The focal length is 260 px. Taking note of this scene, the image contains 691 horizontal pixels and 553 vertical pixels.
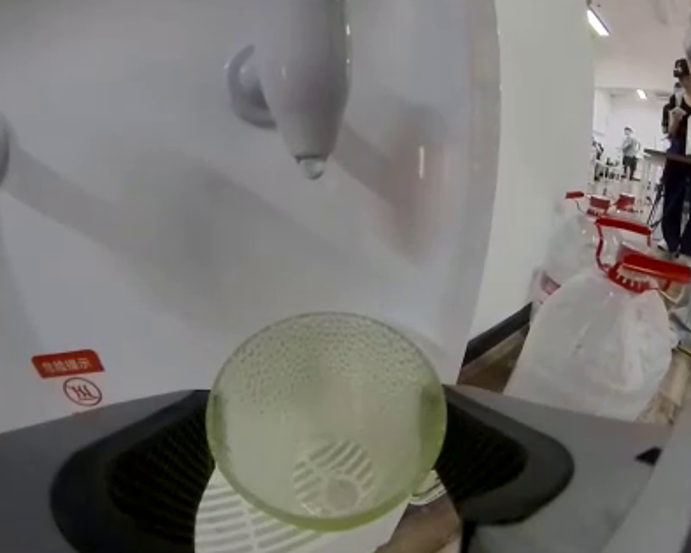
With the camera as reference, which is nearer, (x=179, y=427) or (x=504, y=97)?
(x=179, y=427)

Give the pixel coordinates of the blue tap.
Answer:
(293, 35)

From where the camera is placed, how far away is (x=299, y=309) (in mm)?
125

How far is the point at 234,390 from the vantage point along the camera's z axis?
0.312 ft

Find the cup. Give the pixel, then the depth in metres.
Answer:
[327,411], 0.100 metres

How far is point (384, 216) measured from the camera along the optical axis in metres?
0.12

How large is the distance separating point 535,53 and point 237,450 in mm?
929

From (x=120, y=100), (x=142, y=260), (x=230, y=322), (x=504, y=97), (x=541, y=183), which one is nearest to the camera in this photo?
(x=120, y=100)

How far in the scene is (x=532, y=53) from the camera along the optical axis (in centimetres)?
47.1

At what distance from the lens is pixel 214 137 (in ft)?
0.27

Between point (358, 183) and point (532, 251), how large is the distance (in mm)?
890

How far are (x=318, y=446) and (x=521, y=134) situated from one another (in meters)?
0.76

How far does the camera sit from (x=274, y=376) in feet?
0.32

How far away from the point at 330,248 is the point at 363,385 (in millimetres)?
61

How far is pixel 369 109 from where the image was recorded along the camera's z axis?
0.327 ft

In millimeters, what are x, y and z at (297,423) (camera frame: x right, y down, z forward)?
(-18, 60, 99)

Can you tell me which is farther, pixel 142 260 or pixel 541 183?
pixel 541 183

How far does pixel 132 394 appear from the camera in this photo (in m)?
0.11

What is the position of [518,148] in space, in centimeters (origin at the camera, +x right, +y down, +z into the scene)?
(43.7, -30.9, 55.8)

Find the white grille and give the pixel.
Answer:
(258, 545)
